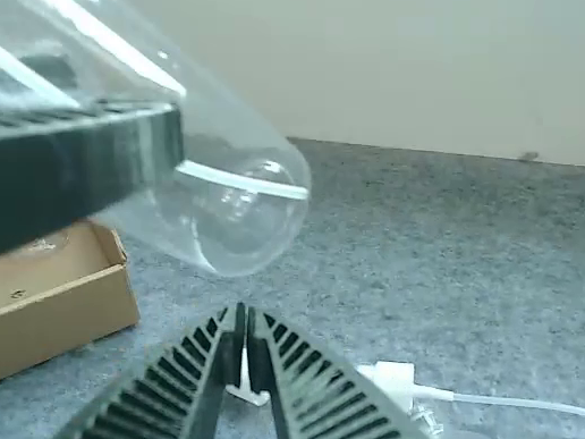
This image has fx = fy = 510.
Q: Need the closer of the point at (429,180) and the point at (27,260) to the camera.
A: the point at (27,260)
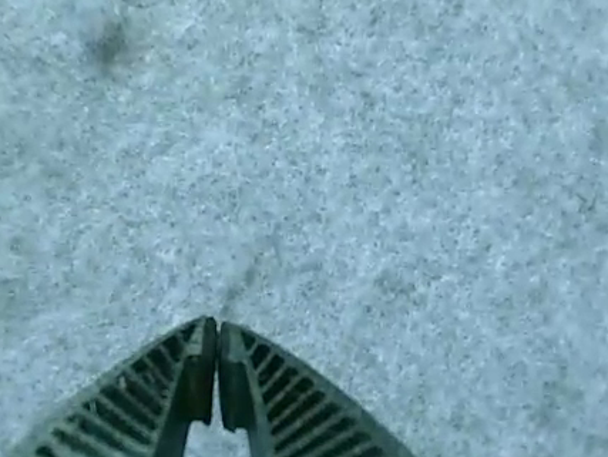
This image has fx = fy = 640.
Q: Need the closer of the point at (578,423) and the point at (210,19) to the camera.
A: the point at (578,423)
